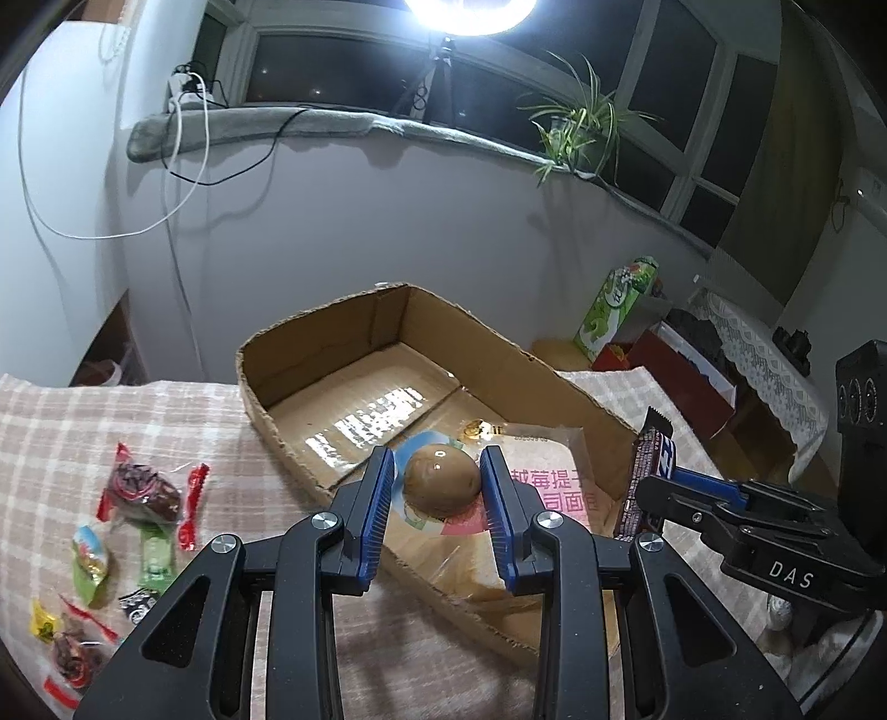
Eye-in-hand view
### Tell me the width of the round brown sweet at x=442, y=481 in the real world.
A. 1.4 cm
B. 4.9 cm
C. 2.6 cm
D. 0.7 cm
C. 2.6 cm

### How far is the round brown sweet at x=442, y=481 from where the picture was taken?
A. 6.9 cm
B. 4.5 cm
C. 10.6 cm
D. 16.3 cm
C. 10.6 cm

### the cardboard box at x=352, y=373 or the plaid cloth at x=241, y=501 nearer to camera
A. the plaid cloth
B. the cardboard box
A. the plaid cloth

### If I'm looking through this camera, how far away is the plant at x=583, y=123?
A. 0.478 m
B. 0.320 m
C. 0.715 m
A. 0.478 m

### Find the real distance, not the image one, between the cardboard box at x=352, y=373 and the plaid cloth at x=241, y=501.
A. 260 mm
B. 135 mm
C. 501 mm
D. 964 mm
B. 135 mm

